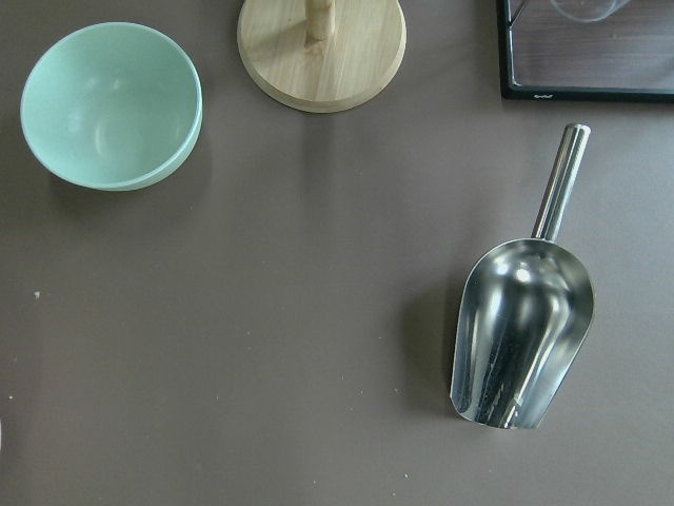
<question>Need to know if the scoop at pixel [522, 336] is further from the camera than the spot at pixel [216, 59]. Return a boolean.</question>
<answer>false</answer>
